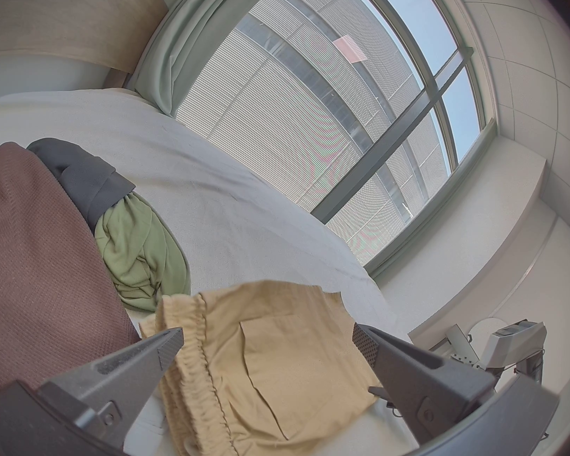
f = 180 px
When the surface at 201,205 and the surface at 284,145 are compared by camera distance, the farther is the surface at 284,145.
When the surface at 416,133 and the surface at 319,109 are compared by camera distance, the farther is the surface at 416,133.
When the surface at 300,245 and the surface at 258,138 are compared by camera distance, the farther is the surface at 258,138.
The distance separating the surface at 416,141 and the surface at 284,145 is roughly 50 inches.
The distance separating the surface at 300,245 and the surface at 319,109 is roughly 40 inches.
